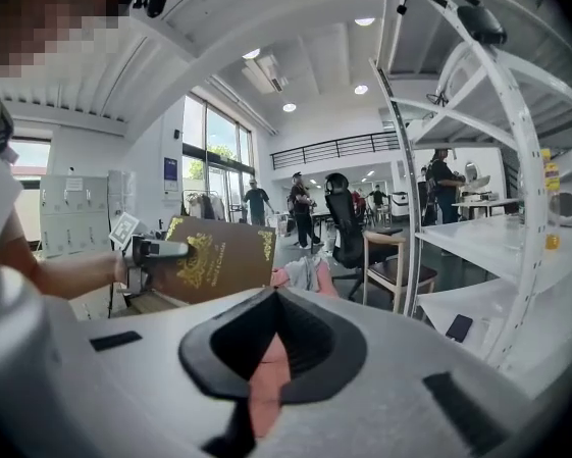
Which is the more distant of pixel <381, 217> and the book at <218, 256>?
pixel <381, 217>
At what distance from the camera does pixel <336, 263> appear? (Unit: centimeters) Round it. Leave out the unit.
223
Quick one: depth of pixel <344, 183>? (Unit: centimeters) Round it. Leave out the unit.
119
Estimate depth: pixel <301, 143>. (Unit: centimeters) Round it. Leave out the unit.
621
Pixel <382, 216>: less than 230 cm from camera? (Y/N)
N
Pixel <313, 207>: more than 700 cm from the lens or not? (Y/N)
N
